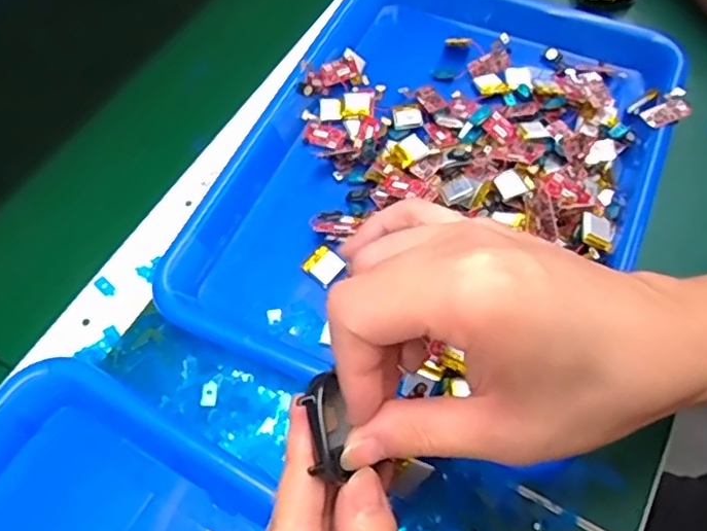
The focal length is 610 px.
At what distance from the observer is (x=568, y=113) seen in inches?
16.39

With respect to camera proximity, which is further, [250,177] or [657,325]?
[250,177]

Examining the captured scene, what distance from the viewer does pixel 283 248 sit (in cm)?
39.1

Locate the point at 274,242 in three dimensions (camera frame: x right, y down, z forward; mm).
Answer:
(-51, -15, 395)

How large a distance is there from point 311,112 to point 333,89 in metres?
0.028

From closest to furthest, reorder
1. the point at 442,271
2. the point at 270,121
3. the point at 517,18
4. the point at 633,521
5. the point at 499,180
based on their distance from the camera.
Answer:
1. the point at 442,271
2. the point at 633,521
3. the point at 499,180
4. the point at 270,121
5. the point at 517,18

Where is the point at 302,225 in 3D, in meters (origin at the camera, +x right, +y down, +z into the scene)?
(-0.033, -0.026, 0.399)

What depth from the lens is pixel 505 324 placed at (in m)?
0.177

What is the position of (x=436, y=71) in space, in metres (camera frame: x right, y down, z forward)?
(0.062, -0.144, 0.450)

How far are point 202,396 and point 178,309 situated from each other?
5.0 centimetres

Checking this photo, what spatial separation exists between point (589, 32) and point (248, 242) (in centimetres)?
28.8

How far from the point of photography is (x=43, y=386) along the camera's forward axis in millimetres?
325

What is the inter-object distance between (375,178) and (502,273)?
0.735 feet

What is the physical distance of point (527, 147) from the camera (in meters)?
0.382

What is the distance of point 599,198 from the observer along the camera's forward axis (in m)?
0.387

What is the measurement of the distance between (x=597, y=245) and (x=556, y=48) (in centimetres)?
17.7

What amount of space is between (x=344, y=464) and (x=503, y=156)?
9.20 inches

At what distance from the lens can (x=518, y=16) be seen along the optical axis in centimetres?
45.6

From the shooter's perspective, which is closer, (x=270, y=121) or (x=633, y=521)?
(x=633, y=521)

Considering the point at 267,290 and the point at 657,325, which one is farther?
the point at 267,290

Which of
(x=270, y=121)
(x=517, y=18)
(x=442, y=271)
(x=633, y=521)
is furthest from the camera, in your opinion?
(x=517, y=18)

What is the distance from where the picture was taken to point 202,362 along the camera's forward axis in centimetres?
35.4

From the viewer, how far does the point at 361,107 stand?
43.0 centimetres
